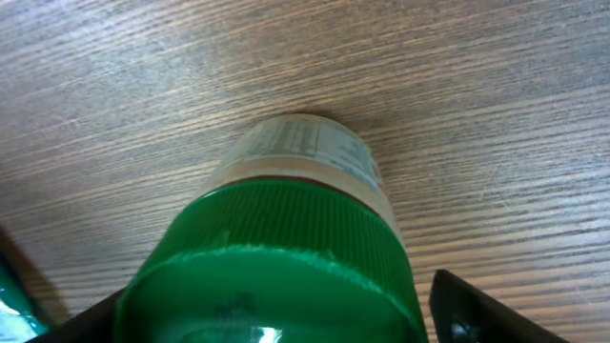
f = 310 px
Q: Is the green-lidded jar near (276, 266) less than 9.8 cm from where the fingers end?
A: yes
